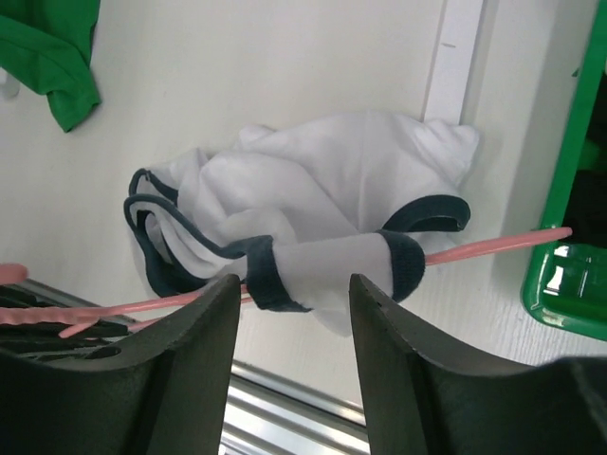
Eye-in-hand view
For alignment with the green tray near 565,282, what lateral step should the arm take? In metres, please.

right 0.210

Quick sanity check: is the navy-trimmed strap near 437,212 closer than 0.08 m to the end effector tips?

no

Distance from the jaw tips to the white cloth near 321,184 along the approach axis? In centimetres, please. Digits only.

14.3

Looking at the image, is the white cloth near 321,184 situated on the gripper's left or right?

right

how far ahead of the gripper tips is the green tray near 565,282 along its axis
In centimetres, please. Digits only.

7.3

